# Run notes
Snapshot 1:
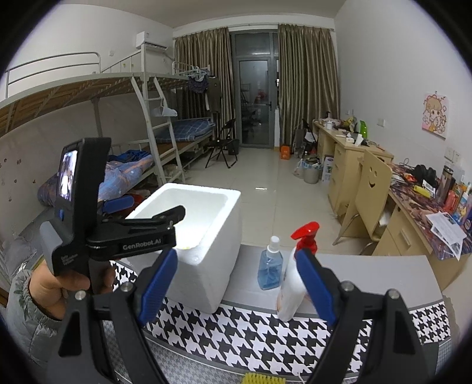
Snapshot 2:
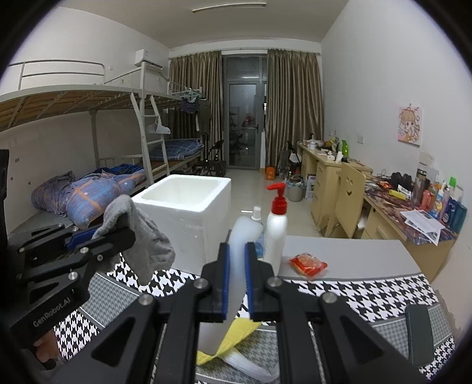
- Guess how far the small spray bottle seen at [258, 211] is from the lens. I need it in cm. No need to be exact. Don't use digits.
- thirty-seven centimetres
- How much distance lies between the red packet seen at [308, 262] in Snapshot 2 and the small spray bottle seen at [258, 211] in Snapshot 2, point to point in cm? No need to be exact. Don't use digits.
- sixteen centimetres
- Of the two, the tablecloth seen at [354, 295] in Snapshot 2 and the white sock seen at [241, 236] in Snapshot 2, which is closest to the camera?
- the white sock
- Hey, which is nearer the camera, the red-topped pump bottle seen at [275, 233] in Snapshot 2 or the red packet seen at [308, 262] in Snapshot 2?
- the red-topped pump bottle
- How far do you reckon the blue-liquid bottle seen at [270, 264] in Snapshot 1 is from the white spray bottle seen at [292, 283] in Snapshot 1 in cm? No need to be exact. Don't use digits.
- eight centimetres
